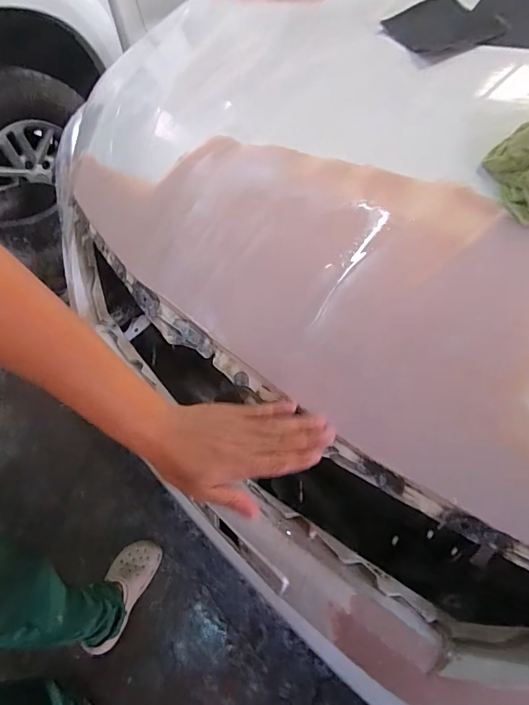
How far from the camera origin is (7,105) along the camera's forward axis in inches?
69.91

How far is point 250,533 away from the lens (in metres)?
0.64

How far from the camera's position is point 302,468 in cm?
42.0

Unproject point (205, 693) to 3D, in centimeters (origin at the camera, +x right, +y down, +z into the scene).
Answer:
(-14.7, 84.2, 100.7)

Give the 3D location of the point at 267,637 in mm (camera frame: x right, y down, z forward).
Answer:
(5, 743, 1079)

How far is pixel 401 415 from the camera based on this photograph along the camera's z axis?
0.42 metres

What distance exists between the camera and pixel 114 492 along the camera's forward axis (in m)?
1.37

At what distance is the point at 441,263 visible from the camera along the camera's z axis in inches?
17.63

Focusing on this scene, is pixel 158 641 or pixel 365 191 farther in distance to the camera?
pixel 158 641

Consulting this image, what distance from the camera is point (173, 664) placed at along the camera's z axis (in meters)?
1.04

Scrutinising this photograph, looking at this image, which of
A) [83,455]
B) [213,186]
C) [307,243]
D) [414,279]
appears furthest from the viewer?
[83,455]

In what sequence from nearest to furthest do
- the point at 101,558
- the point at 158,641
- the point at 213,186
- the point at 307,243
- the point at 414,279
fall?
1. the point at 414,279
2. the point at 307,243
3. the point at 213,186
4. the point at 158,641
5. the point at 101,558

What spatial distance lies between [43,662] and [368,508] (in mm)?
954

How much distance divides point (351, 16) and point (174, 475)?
793 mm

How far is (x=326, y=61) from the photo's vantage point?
65.0 cm

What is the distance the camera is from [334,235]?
1.651ft

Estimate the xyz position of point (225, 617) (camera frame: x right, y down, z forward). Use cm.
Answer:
(-10.7, 71.3, 111.0)

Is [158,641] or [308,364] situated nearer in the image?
[308,364]

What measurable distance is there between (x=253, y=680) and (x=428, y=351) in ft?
3.38

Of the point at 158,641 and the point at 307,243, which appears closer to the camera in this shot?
the point at 307,243

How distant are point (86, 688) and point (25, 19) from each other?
7.556ft

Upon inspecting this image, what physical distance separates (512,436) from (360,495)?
41.1 centimetres

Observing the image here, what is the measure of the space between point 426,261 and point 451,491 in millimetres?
227
